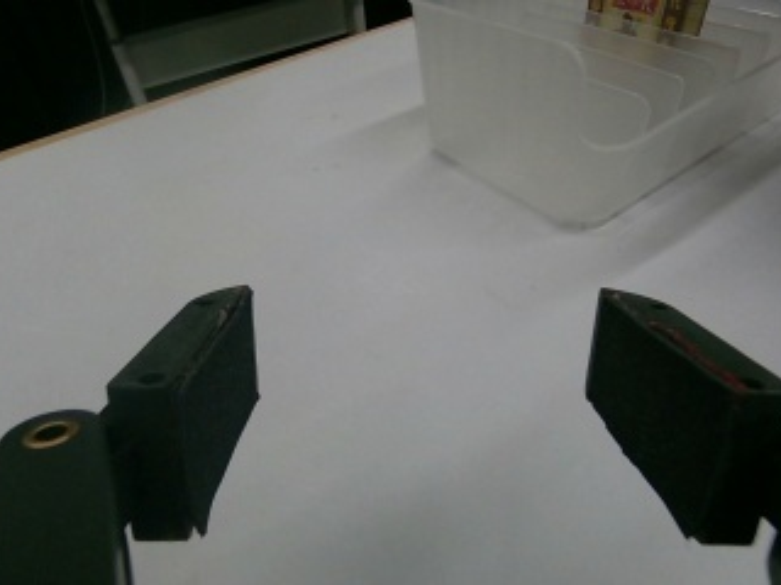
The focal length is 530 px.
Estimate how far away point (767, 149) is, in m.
0.311
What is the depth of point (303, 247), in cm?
28.3
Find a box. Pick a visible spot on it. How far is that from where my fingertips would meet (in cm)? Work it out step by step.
Where the fingertips would meet: pixel (418, 328), depth ≈ 11.4 cm
Box: pixel (579, 110), depth ≈ 22.1 cm
Ahead = object depth - fingertip depth = 22.1 - 11.4 = 10.7 cm
Right of the fingertips ≈ 7.6 cm
Down from the fingertips ≈ -8.4 cm
Straight-line distance = √(ahead² + right² + down²) = √(10.7² + 7.6² + (-8.4)²) = 15.6 cm
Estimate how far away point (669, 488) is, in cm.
8.0
